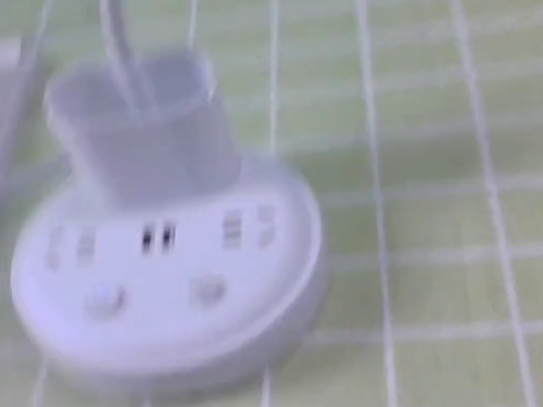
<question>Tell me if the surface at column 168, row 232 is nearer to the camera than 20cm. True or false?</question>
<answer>False</answer>
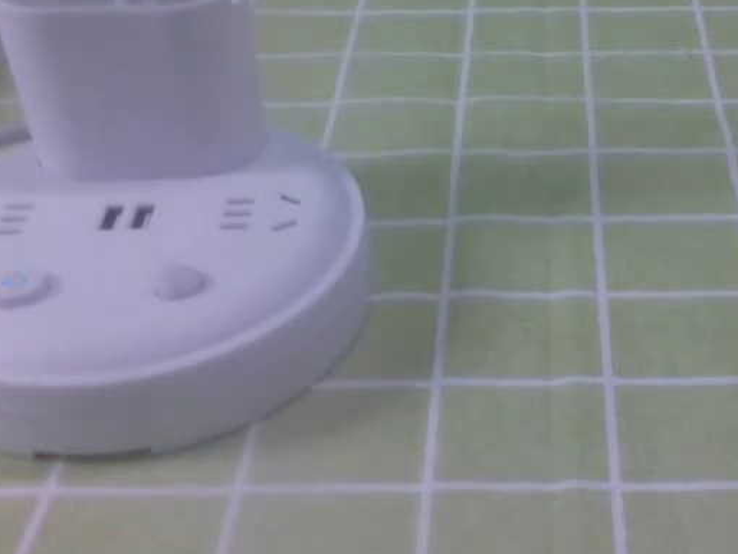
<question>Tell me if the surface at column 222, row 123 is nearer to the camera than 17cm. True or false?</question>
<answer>False</answer>
